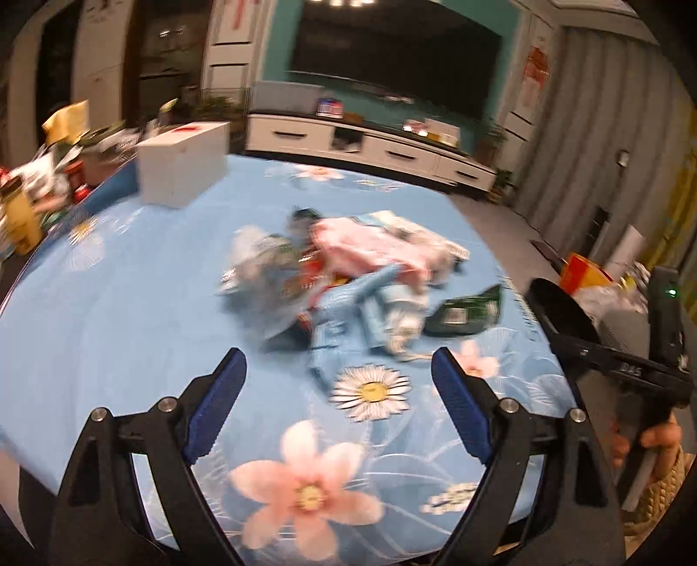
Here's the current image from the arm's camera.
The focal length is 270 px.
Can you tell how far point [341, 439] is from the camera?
~0.19 metres.
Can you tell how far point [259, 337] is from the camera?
~0.25 metres.
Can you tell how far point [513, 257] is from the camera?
~1.47 metres.
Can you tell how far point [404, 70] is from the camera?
~1.57 metres.
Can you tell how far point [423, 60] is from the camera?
~1.49 metres.
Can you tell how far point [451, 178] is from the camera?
~1.96 metres.
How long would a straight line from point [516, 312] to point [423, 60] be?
~2.15 metres.
